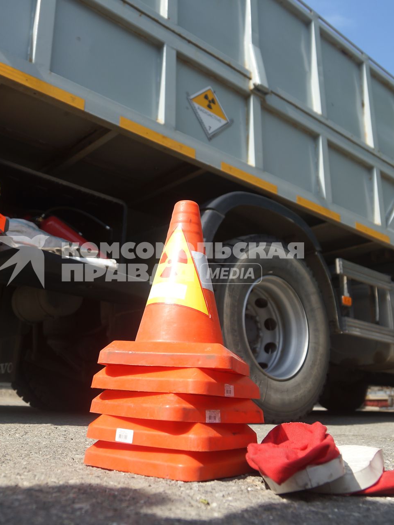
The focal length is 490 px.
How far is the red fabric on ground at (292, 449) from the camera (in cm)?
157.0
